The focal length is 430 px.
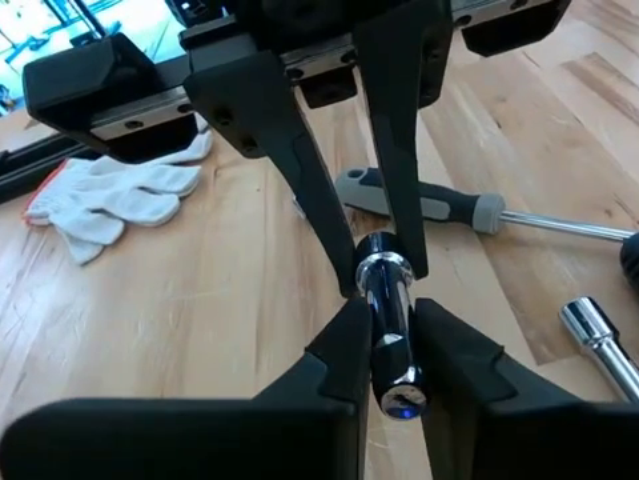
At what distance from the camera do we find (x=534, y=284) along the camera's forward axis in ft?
0.67

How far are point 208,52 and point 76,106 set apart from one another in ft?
0.15

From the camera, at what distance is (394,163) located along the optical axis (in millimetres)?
132

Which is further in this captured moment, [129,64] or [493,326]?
[493,326]

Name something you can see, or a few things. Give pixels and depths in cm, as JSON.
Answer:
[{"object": "short chrome rod", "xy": [384, 300], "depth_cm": 10.1}]

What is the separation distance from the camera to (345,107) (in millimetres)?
371

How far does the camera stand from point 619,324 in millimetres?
176

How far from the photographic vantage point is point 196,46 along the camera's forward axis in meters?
0.14

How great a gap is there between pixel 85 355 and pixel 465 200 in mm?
258

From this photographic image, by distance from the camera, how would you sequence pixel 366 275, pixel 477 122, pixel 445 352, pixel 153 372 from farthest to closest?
pixel 477 122, pixel 153 372, pixel 366 275, pixel 445 352

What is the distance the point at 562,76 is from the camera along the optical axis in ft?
0.96

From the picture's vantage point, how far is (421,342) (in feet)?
0.28

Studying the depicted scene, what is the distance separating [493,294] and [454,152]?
0.376 ft

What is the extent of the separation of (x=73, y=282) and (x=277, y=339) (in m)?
0.20

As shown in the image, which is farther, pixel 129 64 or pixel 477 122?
pixel 477 122

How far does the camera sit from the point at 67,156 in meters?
0.46

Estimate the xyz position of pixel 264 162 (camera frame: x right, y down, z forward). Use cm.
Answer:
(-4.5, -6.4, 36.0)

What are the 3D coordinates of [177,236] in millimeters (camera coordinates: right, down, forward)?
(-107, -2, 337)
